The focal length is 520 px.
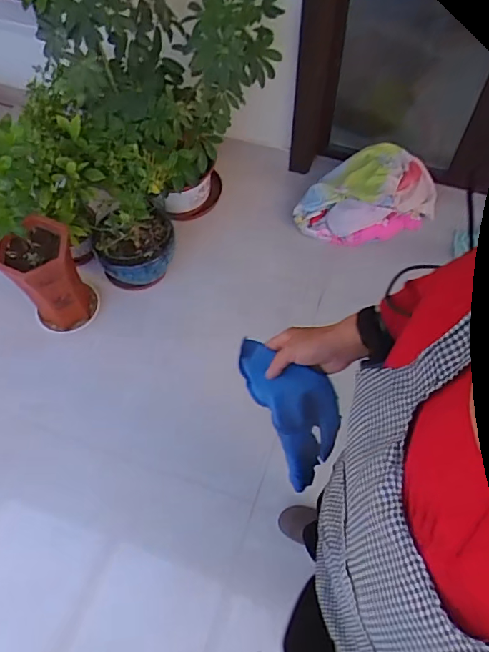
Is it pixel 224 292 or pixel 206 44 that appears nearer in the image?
pixel 206 44

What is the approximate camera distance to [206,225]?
77.49 inches

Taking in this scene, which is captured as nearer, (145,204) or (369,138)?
(145,204)

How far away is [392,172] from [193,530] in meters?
1.37

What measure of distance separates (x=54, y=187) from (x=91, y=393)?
64.2 cm

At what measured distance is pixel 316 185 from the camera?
1.86 m

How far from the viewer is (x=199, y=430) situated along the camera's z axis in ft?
5.31

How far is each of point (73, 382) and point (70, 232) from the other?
0.48 metres

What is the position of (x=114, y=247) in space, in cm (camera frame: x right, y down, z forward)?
(-39.5, -24.1, 157.4)

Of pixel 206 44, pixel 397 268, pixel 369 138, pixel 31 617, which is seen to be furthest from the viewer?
pixel 369 138

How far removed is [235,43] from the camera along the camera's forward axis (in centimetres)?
134.6

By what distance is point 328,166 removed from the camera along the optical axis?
212.4 cm

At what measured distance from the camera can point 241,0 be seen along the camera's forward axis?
1.41 m

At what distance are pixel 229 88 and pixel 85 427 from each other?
108.5 cm

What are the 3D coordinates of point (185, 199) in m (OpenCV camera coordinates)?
(-0.202, -0.435, 1.772)

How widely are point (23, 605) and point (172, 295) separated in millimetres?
1047

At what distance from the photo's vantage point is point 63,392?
1.65 m

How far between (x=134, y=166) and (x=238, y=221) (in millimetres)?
632

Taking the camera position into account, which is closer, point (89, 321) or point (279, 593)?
point (279, 593)

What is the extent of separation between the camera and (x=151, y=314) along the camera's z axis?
1.74 m

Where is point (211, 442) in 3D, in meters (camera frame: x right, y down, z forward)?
(-0.101, 0.362, 1.599)

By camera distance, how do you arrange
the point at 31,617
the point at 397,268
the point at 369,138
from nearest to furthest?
the point at 31,617 → the point at 397,268 → the point at 369,138

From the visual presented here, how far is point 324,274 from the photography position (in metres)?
1.85
